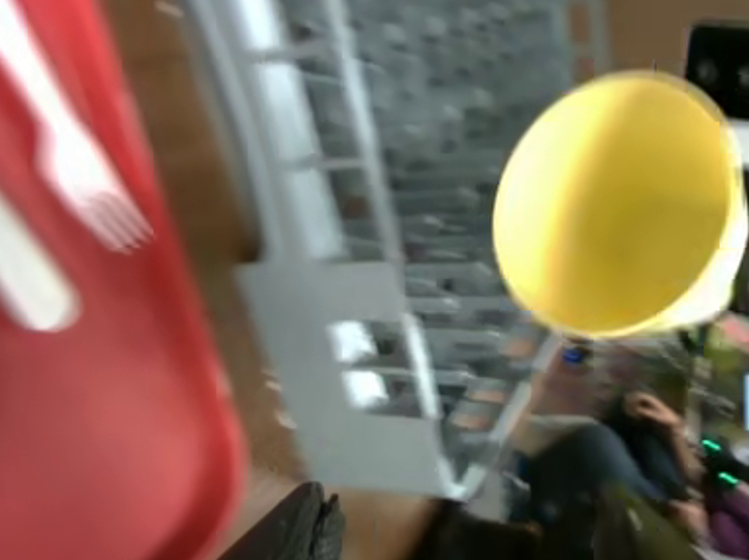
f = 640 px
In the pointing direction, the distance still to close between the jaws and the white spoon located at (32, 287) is 15.2 centimetres.
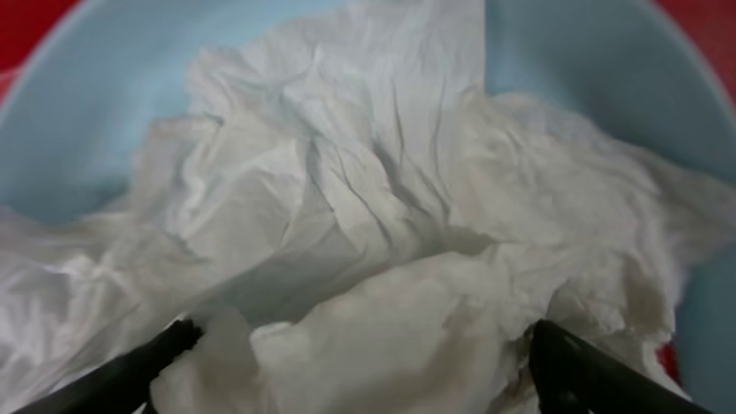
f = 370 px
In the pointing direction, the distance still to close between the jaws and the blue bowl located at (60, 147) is 1.6 centimetres.
